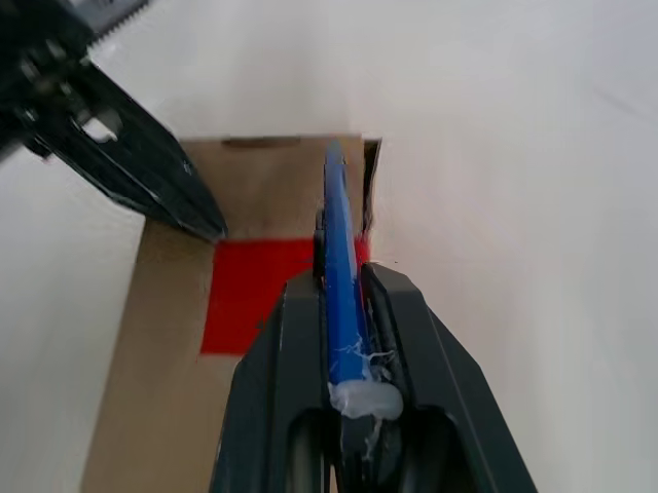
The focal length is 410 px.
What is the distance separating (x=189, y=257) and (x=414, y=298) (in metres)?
0.097

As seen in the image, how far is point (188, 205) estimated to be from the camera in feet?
0.450

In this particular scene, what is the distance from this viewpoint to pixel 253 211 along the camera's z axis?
15.1 centimetres

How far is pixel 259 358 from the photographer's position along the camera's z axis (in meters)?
0.064

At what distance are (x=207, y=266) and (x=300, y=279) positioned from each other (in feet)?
0.228

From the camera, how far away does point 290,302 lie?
0.238 feet

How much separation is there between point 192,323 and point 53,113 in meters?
0.079

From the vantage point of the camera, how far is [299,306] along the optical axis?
0.072m

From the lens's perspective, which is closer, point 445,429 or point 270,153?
point 445,429

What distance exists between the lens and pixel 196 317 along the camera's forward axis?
5.32 inches

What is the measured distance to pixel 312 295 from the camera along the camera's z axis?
75 mm

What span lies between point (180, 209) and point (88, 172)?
3.0cm

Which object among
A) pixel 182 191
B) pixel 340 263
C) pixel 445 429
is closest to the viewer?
pixel 445 429

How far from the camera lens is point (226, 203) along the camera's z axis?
153 mm

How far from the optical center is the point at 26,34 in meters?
0.114

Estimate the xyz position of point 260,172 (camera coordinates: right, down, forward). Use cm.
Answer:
(-2.4, -2.8, 15.6)

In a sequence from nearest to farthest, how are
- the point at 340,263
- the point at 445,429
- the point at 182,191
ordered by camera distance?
the point at 445,429, the point at 340,263, the point at 182,191

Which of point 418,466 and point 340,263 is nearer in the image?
point 418,466

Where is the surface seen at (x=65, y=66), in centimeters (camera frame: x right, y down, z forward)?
(-8.0, -5.6, 12.5)

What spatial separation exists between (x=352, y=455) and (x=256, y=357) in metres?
0.020

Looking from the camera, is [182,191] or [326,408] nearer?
[326,408]

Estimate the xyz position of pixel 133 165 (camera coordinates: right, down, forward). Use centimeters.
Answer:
(-6.2, -2.6, 13.3)

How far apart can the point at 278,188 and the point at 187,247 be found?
0.130 feet
